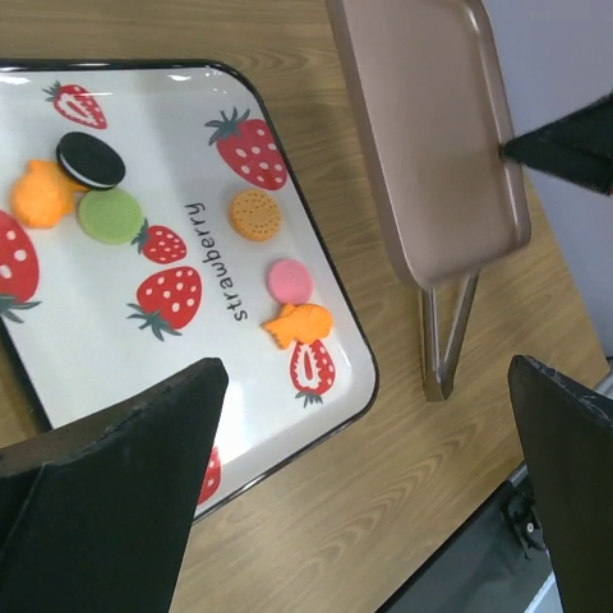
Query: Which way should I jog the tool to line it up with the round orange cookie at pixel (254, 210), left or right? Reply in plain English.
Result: To center on the round orange cookie at pixel (254, 210), the arm must translate left.
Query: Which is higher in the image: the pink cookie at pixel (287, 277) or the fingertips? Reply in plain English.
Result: The pink cookie at pixel (287, 277) is higher in the image.
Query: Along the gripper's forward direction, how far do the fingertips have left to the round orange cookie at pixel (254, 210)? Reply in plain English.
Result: The round orange cookie at pixel (254, 210) lies ahead of the gripper tips, along the gripper axis, by 27.0 centimeters.
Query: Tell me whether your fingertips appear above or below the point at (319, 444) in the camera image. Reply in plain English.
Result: The fingertips appear above the point at (319, 444) in the camera image.
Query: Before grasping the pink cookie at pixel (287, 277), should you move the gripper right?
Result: No
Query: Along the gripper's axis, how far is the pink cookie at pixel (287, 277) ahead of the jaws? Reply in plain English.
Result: For the fingertips to be even with the pink cookie at pixel (287, 277), the arm must advance 23.0 centimeters.
